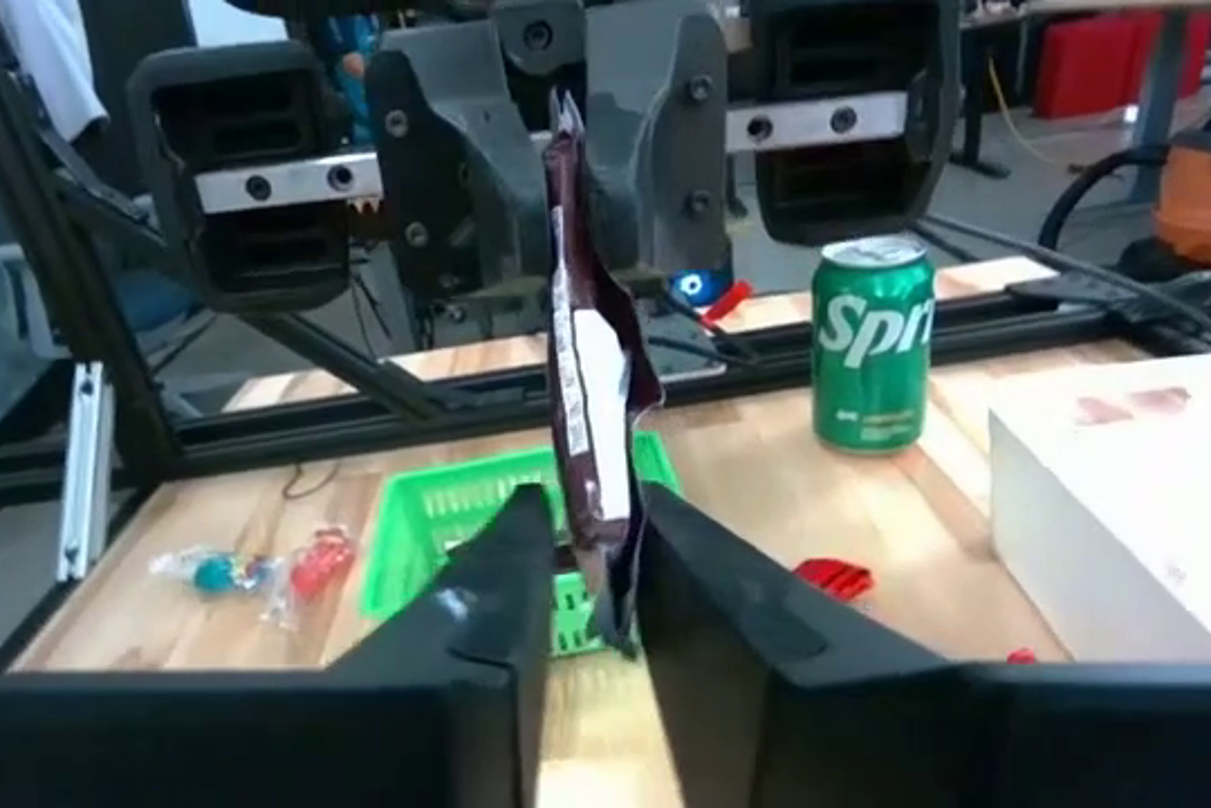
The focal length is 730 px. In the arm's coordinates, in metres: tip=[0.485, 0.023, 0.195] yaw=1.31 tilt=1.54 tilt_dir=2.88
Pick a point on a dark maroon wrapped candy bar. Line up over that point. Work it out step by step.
Dark maroon wrapped candy bar: at (584, 382)
Going straight down, the gripper lands at: (605, 521)
Error right in the picture ≈ -0.001 m
Error up in the picture ≈ 0.003 m
Picture right, in the arm's axes = (cos(yaw), sin(yaw)) = (cos(1.31), sin(1.31)) = (0.258, 0.966)
Picture up, in the arm's axes = (-sin(yaw), cos(yaw)) = (-0.966, 0.258)
Move = error right · picture right + error up · picture up = -0.001 · (0.258, 0.966) + 0.003 · (-0.966, 0.258) = (-0.003, 0.000) m
Target = tip + move = (0.485, 0.023) + (-0.003, 0.000) = (0.482, 0.023) m
Distance to move = √((-0.003)² + 0.000²) = 0.003 m
Lined up already (within 0.02 m)? 0.003 < 0.02, so yes
